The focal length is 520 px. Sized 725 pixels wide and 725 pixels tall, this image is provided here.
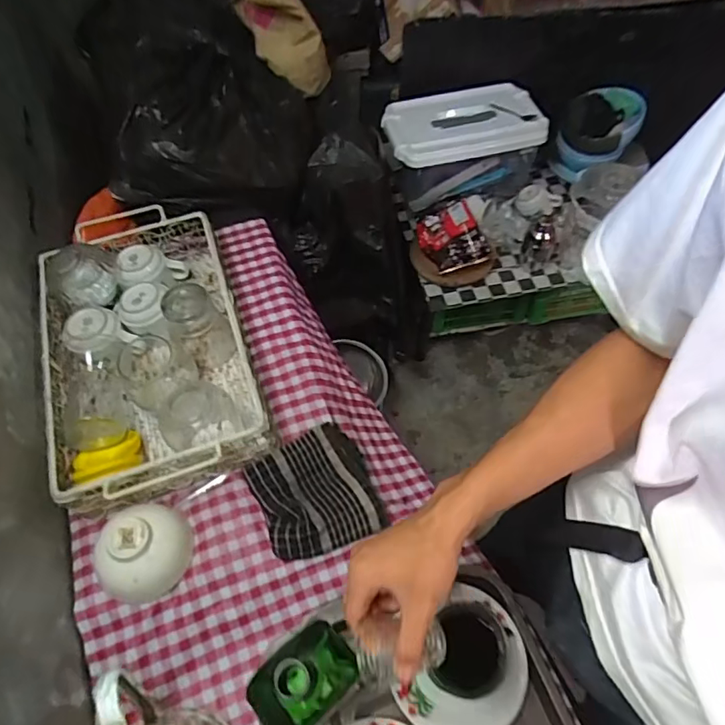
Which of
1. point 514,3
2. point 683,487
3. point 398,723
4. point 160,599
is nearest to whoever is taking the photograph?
point 683,487

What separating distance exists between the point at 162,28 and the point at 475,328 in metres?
1.047

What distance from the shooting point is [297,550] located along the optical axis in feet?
1.999

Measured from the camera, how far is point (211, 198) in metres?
0.870

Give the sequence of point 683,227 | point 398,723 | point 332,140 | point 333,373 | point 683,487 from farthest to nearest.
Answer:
point 332,140, point 333,373, point 398,723, point 683,487, point 683,227

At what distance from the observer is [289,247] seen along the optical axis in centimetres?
102.4

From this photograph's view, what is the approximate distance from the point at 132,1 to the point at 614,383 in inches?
35.66

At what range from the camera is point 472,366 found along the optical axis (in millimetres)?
1643

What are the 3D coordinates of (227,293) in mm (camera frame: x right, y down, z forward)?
(-181, -92, 699)

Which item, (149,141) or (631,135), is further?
(631,135)

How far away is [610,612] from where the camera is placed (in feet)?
1.355

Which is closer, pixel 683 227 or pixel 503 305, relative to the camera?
pixel 683 227

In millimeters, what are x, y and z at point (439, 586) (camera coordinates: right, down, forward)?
(56, 162, 378)

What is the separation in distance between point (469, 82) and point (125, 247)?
1.041 m

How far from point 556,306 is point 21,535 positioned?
4.372 feet

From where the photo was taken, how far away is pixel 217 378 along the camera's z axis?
735 millimetres

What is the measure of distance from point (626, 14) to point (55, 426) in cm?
148.4

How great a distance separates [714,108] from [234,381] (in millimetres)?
606

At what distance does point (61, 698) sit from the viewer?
0.525 metres

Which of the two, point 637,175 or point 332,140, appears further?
point 637,175

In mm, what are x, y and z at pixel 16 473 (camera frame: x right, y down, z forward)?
(-375, 121, 566)

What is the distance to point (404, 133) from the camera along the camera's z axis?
129.9cm

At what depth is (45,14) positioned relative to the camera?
124.0cm
